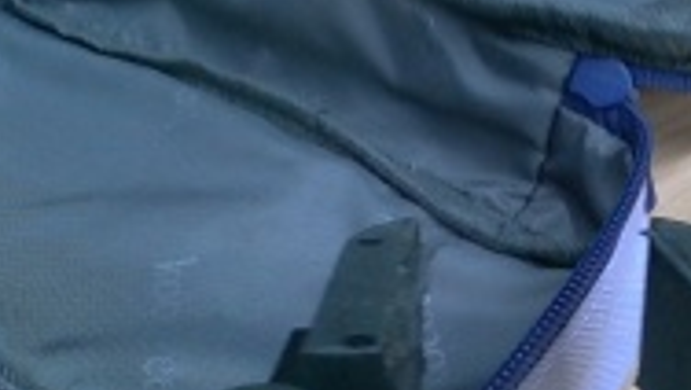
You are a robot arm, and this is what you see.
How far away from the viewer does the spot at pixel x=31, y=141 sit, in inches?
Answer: Approximately 8.2 inches
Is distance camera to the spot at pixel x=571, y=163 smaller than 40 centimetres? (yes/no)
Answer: Yes
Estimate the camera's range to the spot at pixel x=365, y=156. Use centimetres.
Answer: Approximately 18.9 centimetres
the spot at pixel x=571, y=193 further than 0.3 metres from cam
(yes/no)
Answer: No
